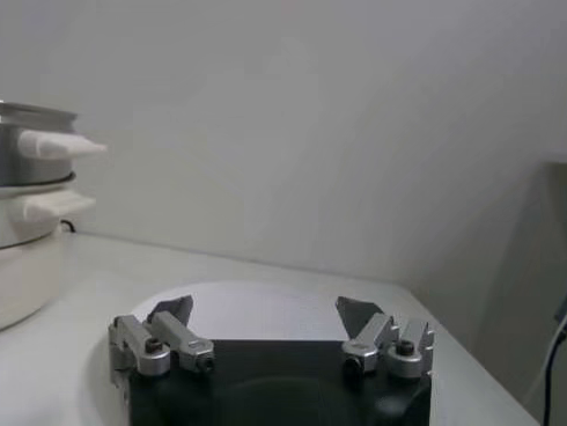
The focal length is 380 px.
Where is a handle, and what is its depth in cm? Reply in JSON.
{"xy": [42, 145], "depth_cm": 32.8}
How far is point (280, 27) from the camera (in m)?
0.636
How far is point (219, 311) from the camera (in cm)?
47.1
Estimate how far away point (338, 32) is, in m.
0.633
